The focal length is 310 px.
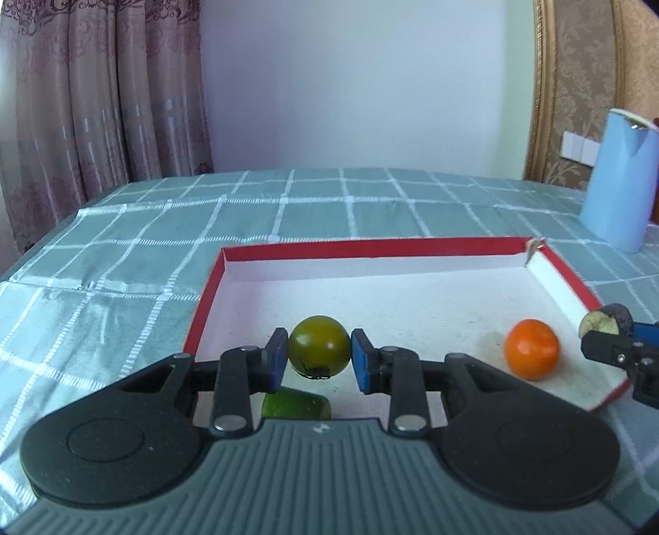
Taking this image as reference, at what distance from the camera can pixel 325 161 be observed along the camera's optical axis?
1111mm

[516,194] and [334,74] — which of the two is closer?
[516,194]

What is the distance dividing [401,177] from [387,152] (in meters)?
0.554

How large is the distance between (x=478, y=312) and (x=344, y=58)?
3.242 feet

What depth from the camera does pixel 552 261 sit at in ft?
0.821

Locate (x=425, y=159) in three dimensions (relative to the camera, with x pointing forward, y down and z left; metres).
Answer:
(1.008, -0.362, -0.370)

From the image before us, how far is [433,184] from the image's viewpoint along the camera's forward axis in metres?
0.518

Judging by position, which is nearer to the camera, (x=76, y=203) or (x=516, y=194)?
(x=516, y=194)

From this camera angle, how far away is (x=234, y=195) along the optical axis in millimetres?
449

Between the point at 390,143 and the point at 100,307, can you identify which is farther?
the point at 390,143

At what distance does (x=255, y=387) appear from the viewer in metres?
0.099

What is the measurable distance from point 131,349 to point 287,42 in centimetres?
110.1

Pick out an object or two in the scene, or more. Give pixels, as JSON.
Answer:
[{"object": "blue jug", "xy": [621, 180]}]

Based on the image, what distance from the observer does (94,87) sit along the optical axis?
0.546 metres

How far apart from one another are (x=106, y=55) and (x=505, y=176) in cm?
134.3

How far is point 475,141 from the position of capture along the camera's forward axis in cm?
91.8

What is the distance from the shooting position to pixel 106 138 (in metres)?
0.650

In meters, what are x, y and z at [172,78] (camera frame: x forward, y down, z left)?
(0.906, -0.688, 0.561)
